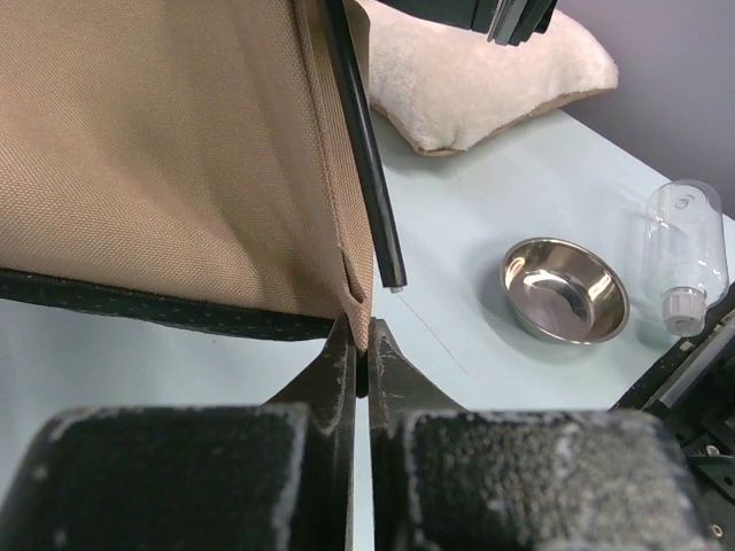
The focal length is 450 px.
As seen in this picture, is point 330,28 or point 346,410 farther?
point 330,28

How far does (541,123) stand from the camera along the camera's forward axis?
626mm

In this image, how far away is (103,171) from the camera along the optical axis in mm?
148

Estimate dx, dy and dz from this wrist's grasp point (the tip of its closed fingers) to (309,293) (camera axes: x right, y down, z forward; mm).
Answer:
(-19, -13, 1)

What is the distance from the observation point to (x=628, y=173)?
57.9cm

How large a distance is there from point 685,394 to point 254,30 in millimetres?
425

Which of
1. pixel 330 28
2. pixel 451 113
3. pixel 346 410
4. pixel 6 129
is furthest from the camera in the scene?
pixel 451 113

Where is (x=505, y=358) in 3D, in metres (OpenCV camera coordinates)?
(0.117, 0.069, 0.390)

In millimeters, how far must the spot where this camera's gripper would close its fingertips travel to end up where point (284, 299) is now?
30

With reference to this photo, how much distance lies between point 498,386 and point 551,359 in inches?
2.37

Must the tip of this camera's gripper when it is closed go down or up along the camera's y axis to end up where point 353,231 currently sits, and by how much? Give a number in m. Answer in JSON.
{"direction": "up", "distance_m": 0.032}

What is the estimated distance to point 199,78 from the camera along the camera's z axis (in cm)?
14.4

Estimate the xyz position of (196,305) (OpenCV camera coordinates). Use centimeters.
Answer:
(-6.1, 0.9, 15.6)

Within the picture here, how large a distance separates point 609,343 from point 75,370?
0.45m

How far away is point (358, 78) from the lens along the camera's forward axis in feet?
0.40

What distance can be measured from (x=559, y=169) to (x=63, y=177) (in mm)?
553

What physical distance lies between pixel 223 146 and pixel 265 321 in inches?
2.43

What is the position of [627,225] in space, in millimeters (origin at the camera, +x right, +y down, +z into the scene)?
(297, -62, 517)

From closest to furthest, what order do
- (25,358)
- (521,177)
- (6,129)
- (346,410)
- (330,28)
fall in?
1. (346,410)
2. (330,28)
3. (6,129)
4. (25,358)
5. (521,177)

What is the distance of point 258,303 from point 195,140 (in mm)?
59

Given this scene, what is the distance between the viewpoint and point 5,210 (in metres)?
0.13

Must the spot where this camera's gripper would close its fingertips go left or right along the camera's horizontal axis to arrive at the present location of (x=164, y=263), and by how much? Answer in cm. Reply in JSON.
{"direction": "left", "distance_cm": 6.6}

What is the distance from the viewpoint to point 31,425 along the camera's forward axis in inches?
12.19

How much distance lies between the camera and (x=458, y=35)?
1.688 feet

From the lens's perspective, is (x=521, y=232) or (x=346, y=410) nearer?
(x=346, y=410)

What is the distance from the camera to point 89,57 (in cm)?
14.9
